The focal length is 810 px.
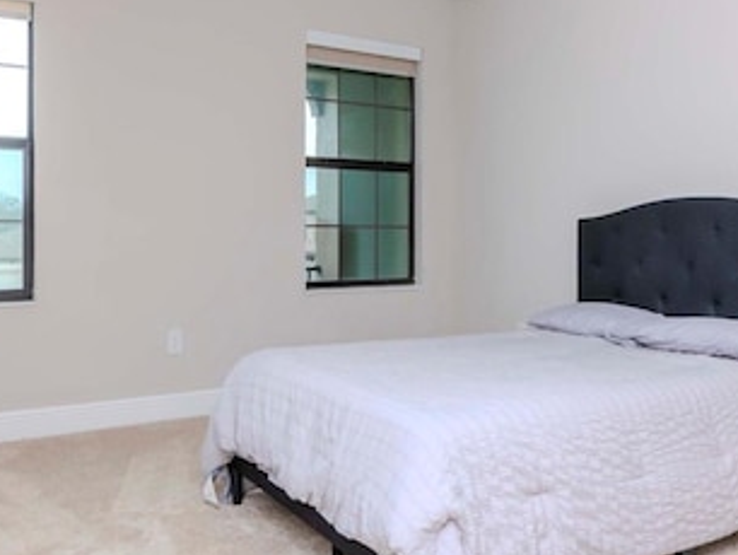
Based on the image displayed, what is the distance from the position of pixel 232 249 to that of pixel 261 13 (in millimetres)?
1293

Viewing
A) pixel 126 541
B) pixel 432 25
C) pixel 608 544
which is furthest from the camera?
pixel 432 25

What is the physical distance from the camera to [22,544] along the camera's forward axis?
262 cm

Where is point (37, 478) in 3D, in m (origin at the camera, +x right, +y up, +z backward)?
(-1.28, -0.78, -3.27)

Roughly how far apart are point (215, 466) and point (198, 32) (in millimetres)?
2352

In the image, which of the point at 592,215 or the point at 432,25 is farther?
the point at 432,25

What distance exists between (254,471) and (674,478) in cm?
136

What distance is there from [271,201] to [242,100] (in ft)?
1.85

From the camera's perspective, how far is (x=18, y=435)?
3891 millimetres

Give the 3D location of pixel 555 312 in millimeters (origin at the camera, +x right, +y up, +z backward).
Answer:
(829, -151, -3514)

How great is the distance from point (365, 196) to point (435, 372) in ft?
8.25

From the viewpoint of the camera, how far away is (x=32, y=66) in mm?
3853

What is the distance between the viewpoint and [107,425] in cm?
408

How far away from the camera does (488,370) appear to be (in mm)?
2528

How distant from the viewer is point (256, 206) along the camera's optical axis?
174 inches

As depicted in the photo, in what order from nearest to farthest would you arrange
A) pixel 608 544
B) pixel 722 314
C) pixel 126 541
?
pixel 608 544
pixel 126 541
pixel 722 314

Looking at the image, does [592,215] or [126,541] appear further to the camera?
[592,215]

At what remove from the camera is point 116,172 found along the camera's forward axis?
405 centimetres

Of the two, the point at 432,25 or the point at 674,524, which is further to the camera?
the point at 432,25

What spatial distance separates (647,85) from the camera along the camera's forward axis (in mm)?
3635

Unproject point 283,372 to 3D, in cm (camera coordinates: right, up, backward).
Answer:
(-27, -30, -260)

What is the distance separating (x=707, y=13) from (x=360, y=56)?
2059 millimetres

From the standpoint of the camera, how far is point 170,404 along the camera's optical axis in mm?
4240
